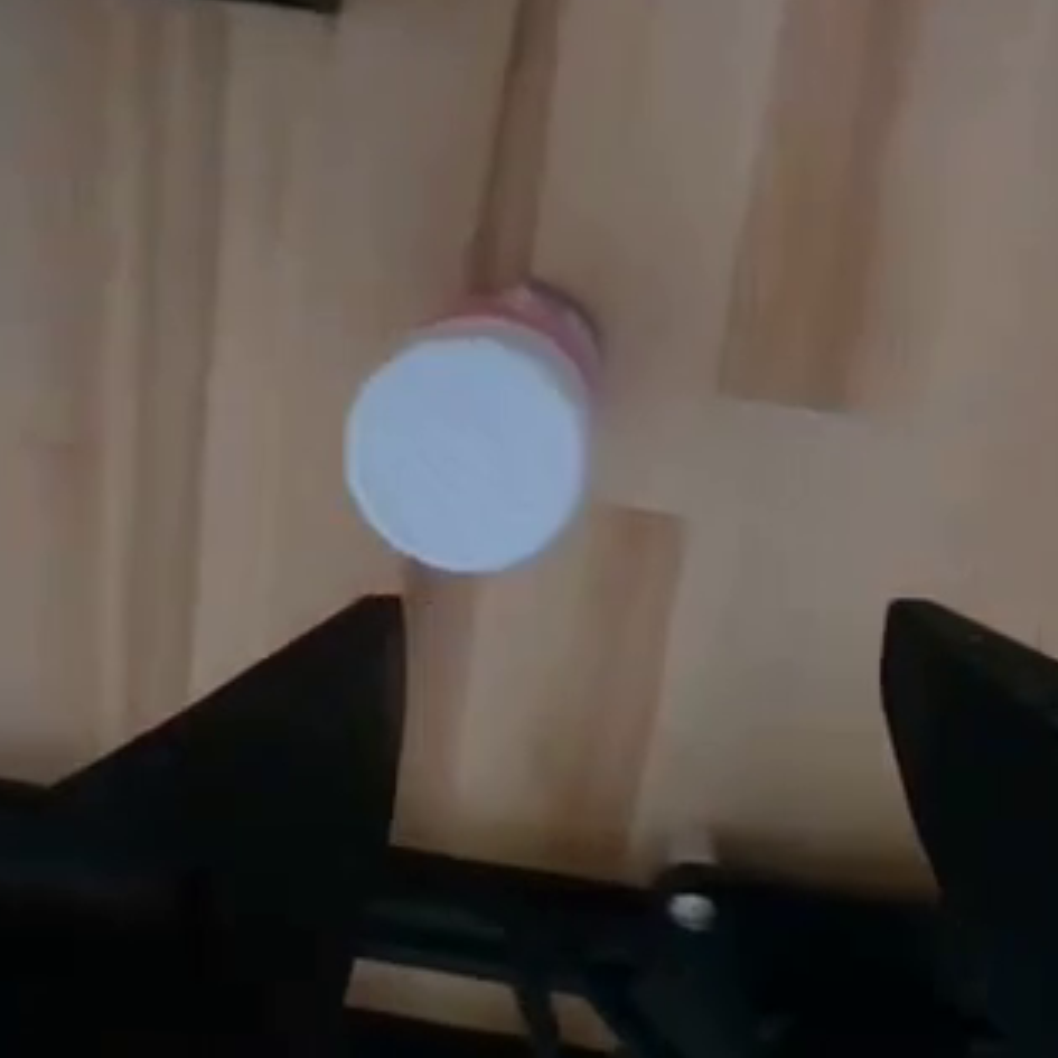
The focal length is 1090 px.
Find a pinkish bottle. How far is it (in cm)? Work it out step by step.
Position in the image: (478, 445)
Opposite edges: (348, 413), (593, 435)
Size in pixels = √((593 − 348)² + (435 − 413)²) = 246 px
Actual size ≈ 3.7 cm
Distance from the camera = focal length × actual size / size in pixels = 1090 × 3.7 / 246 = 16.4 cm
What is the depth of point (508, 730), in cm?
26.9
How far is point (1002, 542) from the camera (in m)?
0.25
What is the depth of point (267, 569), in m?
0.26
